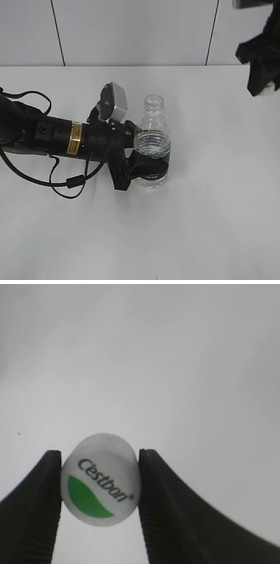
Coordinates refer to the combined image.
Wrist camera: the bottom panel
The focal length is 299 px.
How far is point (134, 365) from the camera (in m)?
0.28
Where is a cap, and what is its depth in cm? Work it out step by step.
Location: (101, 479)
Opposite edges: (100, 434), (100, 526)
Size in the image = 526 - 434 = 92 px
Physical size: about 3.4 cm
Distance = focal length * physical size / size in the image = 299 * 3.4 / 92 = 11.1 cm
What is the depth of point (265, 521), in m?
0.30
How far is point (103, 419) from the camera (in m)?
0.29
